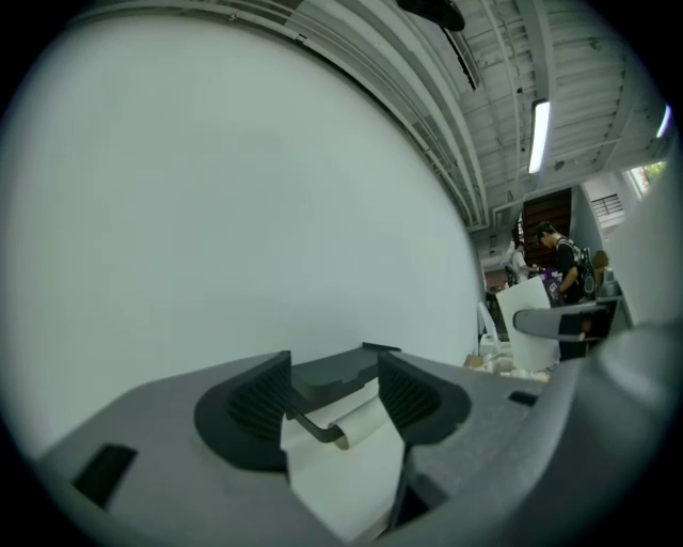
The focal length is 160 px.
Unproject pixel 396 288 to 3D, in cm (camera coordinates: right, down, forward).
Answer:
(15.7, 4.4, 44.6)

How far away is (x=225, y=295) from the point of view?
18.1 centimetres

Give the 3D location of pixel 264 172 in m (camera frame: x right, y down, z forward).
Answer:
(-0.139, -0.182, 0.246)

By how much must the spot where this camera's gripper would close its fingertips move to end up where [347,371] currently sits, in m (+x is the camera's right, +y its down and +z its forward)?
(-0.001, 0.070, 0.075)

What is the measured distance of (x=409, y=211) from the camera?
0.654m

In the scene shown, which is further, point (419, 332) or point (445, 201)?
point (445, 201)

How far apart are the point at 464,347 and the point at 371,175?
1.342 metres

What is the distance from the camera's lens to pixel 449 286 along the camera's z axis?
88.5 cm

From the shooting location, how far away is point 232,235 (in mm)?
199

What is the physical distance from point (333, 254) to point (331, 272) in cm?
3.9

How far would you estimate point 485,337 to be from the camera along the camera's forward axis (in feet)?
3.756

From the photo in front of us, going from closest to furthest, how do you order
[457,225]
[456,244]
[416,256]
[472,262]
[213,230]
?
1. [213,230]
2. [416,256]
3. [456,244]
4. [457,225]
5. [472,262]

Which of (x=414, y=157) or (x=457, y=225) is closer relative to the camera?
(x=414, y=157)

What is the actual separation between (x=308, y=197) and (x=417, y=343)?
20.88 inches

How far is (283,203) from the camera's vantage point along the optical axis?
0.262m

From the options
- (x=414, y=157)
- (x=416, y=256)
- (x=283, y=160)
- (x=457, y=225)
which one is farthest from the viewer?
(x=457, y=225)

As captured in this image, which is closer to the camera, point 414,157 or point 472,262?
point 414,157

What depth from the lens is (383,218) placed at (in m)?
0.481

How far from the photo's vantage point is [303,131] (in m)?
0.329

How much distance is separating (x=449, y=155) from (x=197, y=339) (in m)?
2.182

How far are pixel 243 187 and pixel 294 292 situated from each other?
0.624 ft

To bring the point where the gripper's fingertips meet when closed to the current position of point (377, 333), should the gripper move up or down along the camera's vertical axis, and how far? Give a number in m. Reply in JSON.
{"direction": "down", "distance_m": 0.086}

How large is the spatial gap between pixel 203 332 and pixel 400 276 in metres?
0.482

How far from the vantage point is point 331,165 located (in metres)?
0.370

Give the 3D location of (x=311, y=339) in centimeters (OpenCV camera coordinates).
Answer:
(-5.0, 10.7, 24.8)

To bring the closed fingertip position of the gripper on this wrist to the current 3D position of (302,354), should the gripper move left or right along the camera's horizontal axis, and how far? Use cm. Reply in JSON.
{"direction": "left", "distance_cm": 6.9}

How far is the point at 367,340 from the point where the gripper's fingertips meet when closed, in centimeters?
24.2
